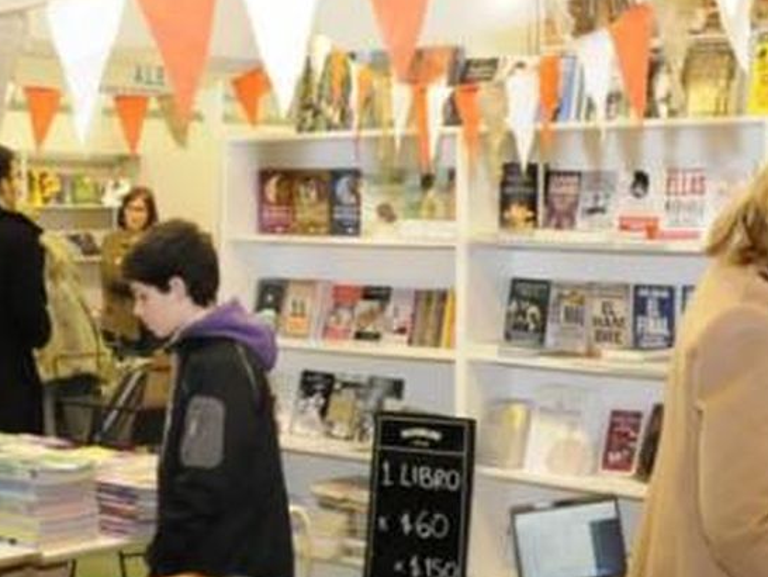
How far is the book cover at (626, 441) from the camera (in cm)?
535.9
